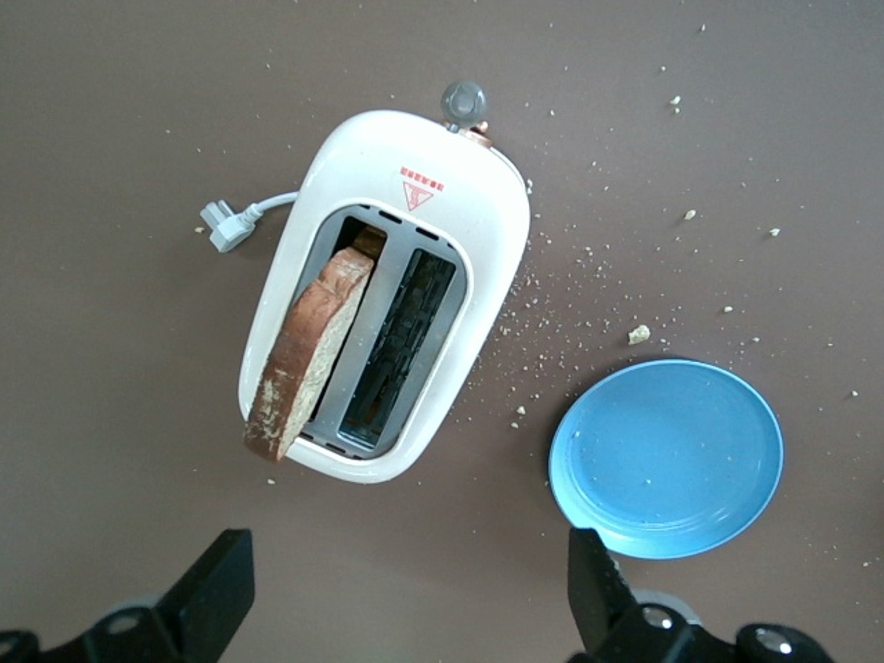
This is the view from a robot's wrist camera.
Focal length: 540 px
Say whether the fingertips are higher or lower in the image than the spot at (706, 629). Higher
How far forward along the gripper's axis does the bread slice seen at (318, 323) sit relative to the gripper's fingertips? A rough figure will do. 3 in
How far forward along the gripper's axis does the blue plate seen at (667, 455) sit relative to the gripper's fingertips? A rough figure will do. 12 in
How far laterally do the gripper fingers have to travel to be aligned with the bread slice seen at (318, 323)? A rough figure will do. Left: 2 in
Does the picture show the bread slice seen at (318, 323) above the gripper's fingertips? Yes
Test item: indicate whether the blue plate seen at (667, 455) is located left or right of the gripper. Right
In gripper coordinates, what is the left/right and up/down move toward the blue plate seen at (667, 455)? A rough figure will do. Right: 8 in and down: 3 in
